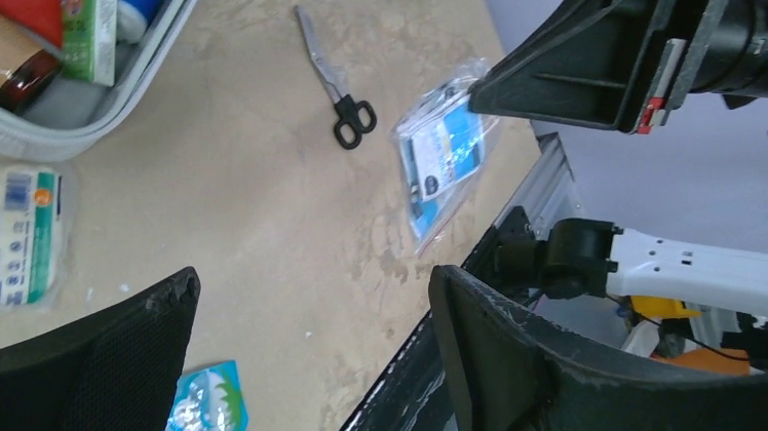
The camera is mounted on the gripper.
To be in line with the crinkly blue plastic pack at (209, 415), the fingertips should slide 0.092 m left.
The crinkly blue plastic pack at (209, 415) sits 0.321 m from the camera.
